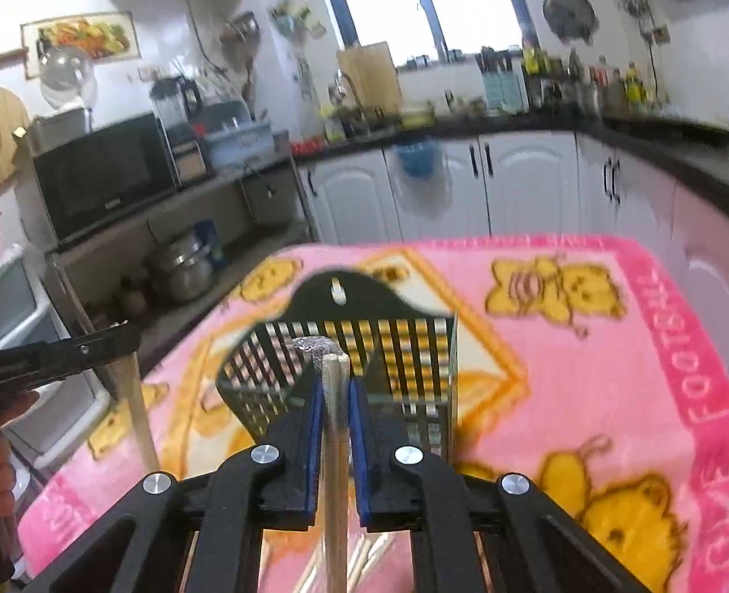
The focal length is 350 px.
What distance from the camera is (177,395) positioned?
0.417 metres

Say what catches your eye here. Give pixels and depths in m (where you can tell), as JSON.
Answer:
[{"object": "pink blanket", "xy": [621, 383], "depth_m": 0.274}, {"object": "black mesh holder", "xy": [338, 305]}]

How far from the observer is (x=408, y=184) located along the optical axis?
1.435 metres

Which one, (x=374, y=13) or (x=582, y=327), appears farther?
(x=374, y=13)

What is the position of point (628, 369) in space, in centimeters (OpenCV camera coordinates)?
(28.5, 7.5, 28.6)

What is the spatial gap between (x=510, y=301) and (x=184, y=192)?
0.991 meters

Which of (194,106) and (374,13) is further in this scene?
(374,13)

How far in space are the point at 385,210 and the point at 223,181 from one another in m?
0.730

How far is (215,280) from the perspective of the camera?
3.801 feet

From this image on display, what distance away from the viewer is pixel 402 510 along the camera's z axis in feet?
0.204

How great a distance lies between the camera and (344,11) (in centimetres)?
159.8

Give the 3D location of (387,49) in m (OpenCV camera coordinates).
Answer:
(0.161, -1.379, 1.586)

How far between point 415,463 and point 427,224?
1504 millimetres

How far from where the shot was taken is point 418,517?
6.2cm

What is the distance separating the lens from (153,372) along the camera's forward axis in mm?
477

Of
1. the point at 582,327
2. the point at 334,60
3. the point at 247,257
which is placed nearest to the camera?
the point at 582,327

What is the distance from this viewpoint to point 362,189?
4.985 feet

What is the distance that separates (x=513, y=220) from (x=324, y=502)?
1.457 m
